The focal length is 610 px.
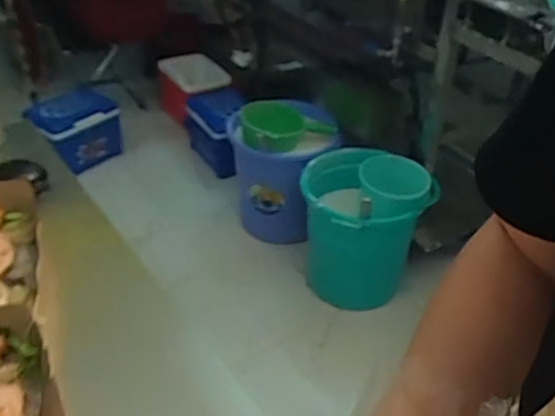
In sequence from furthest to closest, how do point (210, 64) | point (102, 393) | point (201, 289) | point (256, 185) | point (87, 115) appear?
point (210, 64), point (87, 115), point (256, 185), point (201, 289), point (102, 393)

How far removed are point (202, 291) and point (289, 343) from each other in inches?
10.50

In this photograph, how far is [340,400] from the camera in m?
1.534

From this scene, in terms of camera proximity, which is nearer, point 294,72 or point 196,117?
point 196,117

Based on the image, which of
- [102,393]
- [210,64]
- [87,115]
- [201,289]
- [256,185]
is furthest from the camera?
[210,64]

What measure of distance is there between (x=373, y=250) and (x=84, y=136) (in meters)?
1.157

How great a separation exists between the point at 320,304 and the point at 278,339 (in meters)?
0.171

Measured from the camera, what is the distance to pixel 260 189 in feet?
5.912

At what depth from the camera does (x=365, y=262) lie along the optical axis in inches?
63.87

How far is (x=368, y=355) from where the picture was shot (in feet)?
5.416

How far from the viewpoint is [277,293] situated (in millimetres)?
1706

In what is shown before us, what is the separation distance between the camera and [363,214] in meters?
1.472

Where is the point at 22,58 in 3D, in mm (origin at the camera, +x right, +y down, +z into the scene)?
(-1075, -631, 2627)

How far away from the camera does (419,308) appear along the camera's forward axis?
1.739m

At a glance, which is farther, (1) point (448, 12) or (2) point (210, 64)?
(2) point (210, 64)

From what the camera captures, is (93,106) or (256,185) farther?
(93,106)

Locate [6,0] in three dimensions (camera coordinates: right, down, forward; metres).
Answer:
(-1.123, -0.863, 2.592)

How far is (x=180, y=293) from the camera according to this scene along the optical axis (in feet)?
5.212

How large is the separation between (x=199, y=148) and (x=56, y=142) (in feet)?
1.583

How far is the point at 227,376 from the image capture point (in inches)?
59.29

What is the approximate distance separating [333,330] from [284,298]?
0.162 meters

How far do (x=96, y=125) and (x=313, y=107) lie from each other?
0.792 meters

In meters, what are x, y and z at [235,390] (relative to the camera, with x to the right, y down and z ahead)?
(-0.103, 0.448, 1.497)
